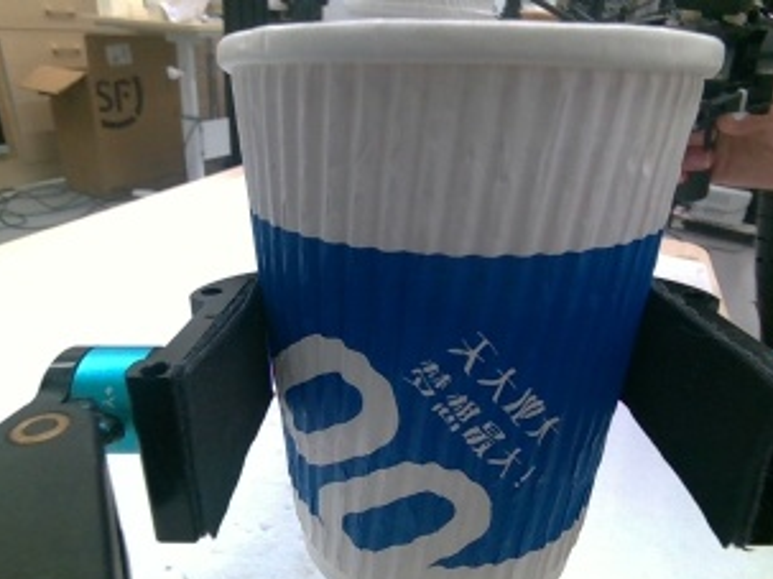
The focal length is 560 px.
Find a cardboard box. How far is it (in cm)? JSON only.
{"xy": [116, 100], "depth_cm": 225.8}
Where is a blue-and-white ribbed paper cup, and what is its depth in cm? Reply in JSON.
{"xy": [465, 146], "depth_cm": 6.0}
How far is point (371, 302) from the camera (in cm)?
7.1
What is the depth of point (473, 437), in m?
0.077
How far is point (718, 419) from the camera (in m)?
0.076
